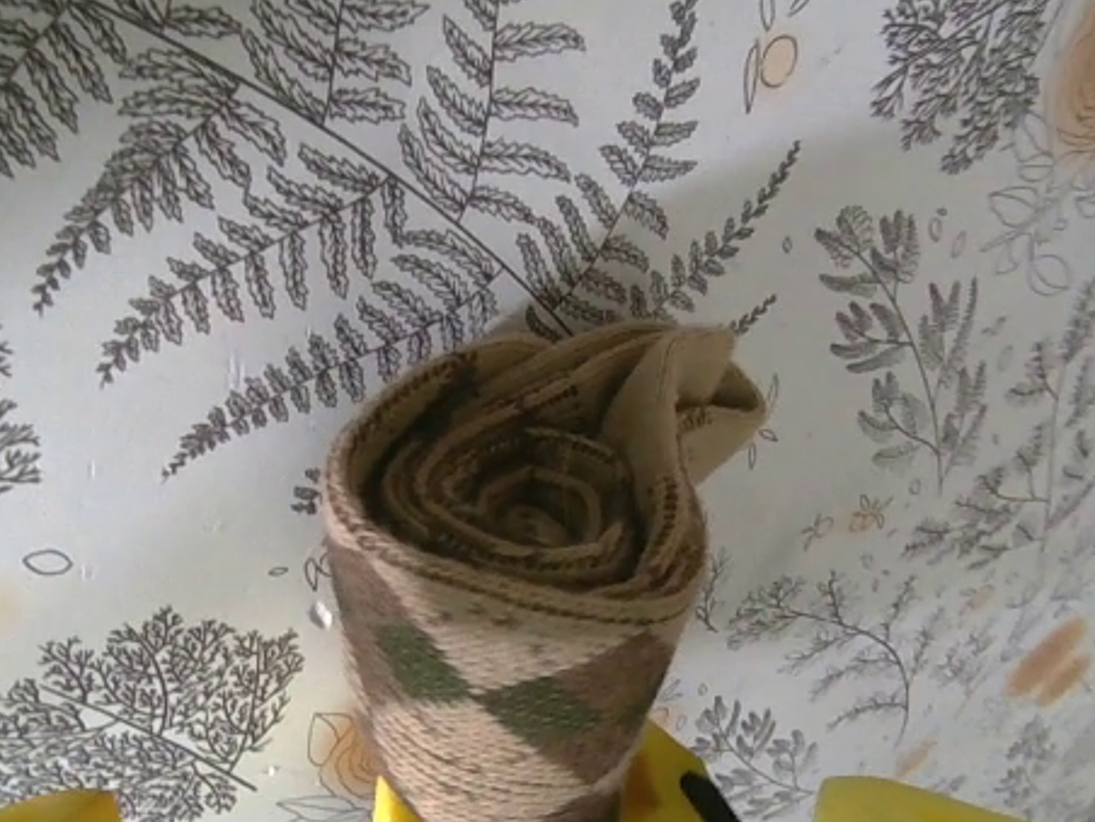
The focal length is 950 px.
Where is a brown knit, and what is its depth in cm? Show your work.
Pixel: (517, 532)
Endpoints: (330, 543), (674, 644)
Span in pixels = √((674 − 330)² + (644 − 543)²) = 359 px
Real span ≈ 4.3 cm
Distance = focal length × real span ÷ span in pixels = 950 × 4.3 ÷ 359 = 11.4 cm
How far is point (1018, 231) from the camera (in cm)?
19.6
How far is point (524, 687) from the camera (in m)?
0.115
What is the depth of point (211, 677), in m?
0.161
